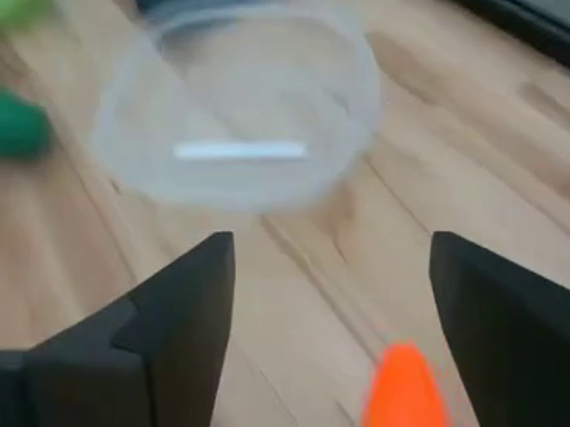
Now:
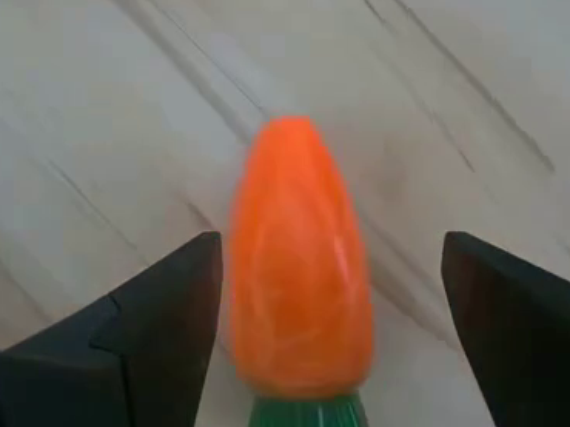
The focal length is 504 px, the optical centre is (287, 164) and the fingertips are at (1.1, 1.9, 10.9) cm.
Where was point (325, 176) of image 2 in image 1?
[426, 385]
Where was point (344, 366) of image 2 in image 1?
out of view
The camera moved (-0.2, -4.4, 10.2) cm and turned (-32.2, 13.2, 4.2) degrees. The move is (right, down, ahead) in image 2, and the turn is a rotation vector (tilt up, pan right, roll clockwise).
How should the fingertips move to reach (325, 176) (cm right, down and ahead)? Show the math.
Same point in image 1: (426, 385)
Lens distortion: small
With the camera's turn undone = (426, 385) rotated by (32.2, -13.2, -4.2) degrees = (303, 80)
Parallax in y = 80 - 176 = -96 px
Pixels from centre = 80 - 164 = -84 px
Depth = (focal length × move down - pixels from centre × move ahead) / parallax = (504 × (-4.4) - (-84) × 10.2) / (-96) = (-2217.6 - (-856.8)) / (-96) = -1360.8 / (-96) = 14.2 cm
Right of the camera = (x - centre x) × depth / focal length = (325 - 287) × 14.2 / 504 = 1.1 cm
Down from the camera = (y - centre y) × depth / focal length = (176 - 164) × 14.2 / 504 = 0.3 cm
From the fingertips = (right, down, depth) - fingertips = (1.1, 0.3, 14.2) - (1.1, 1.9, 10.9) = (0.0, -1.6, 3.3) cm
Between the fingers? no
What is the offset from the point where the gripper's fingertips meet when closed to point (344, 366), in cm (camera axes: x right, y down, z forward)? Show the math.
Same point in image 1: out of view, so can't triangulate
Depth by eye ≈ 12.1 cm
Right of the camera = (x - centre x) × depth / focal length = (344 - 287) × 12.1 / 504 = 1.4 cm
Down from the camera = (y - centre y) × depth / focal length = (366 - 164) × 12.1 / 504 = 4.8 cm
From the fingertips = (right, down, depth) - fingertips = (1.4, 4.8, 12.1) - (1.1, 1.9, 10.9) = (0.3, 2.9, 1.2) cm
Between the fingers? no
